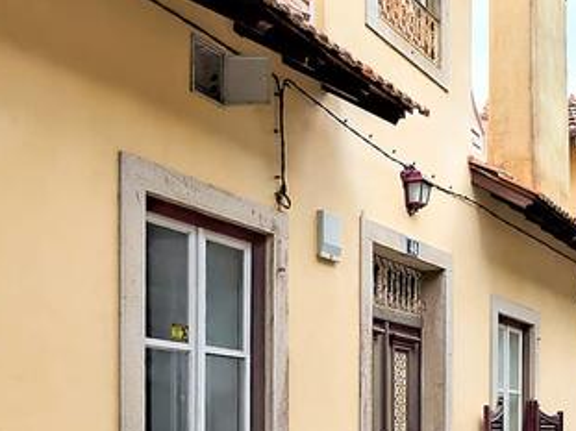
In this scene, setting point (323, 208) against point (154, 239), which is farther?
point (323, 208)

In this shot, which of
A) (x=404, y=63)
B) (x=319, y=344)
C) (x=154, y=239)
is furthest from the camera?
(x=404, y=63)

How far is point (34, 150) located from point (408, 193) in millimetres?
4539

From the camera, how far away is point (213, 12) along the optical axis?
699cm

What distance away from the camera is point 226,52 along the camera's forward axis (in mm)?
7215

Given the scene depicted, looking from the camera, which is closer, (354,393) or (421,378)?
(354,393)

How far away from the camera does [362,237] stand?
8907mm

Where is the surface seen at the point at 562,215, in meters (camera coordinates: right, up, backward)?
(2.57, 0.00, -11.85)

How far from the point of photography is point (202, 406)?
6.99m

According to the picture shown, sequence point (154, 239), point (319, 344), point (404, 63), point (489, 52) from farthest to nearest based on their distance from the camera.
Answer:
point (489, 52)
point (404, 63)
point (319, 344)
point (154, 239)

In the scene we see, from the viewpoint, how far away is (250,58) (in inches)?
285

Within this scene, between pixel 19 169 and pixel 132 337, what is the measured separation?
113 centimetres

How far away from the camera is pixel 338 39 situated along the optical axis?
28.4 ft

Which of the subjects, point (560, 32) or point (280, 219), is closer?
point (280, 219)

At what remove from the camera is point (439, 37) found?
35.2ft

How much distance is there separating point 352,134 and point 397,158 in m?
0.85

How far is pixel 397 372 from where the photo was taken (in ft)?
33.2

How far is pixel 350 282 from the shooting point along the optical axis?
8.75 m

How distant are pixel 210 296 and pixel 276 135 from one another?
3.73ft

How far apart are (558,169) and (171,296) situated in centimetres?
899

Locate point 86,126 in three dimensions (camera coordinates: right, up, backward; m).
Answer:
(-0.91, 0.41, -5.93)

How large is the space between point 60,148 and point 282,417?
8.58ft

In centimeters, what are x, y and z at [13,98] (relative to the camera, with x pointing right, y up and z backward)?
(-113, 49, -545)
